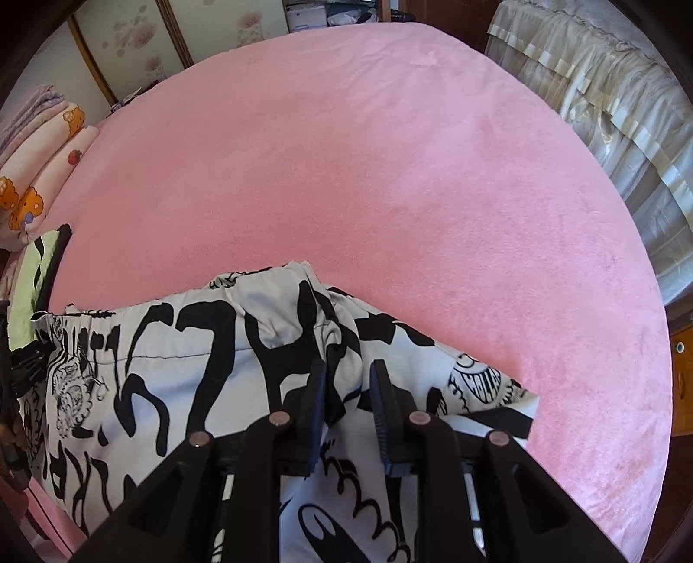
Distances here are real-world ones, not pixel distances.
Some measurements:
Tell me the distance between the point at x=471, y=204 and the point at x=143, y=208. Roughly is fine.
roughly 40 centimeters
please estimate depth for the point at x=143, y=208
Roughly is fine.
roughly 28 centimeters
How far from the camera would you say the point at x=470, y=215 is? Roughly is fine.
roughly 20 centimeters
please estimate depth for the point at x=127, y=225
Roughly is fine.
roughly 27 centimeters
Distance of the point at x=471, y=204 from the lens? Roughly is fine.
roughly 20 centimeters
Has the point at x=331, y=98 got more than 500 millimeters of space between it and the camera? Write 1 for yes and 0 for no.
0
